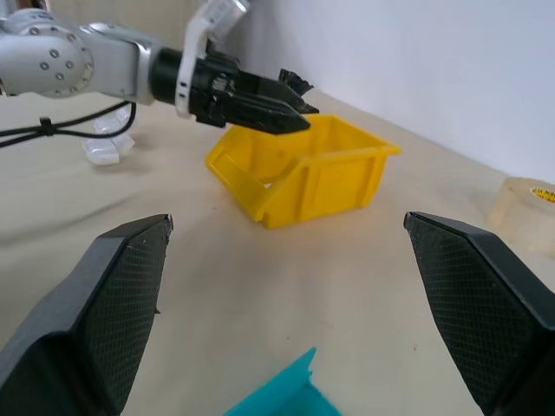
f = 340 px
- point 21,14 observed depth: 25 cm
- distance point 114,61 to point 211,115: 9 cm
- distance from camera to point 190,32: 28 cm
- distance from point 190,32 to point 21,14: 12 cm
